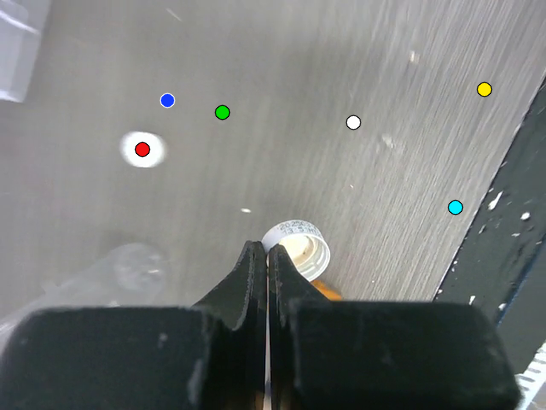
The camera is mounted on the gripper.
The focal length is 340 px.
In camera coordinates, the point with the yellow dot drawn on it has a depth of 0.257 m.
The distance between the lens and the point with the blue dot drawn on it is 0.290 m.
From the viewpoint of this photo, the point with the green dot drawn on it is 0.287 m away.
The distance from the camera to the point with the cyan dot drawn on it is 0.284 m.
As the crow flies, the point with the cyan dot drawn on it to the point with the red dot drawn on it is 0.277 m.
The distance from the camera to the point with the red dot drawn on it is 0.298 m.
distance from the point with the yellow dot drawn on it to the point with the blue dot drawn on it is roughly 0.257 m
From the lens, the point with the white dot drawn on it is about 0.276 m away.
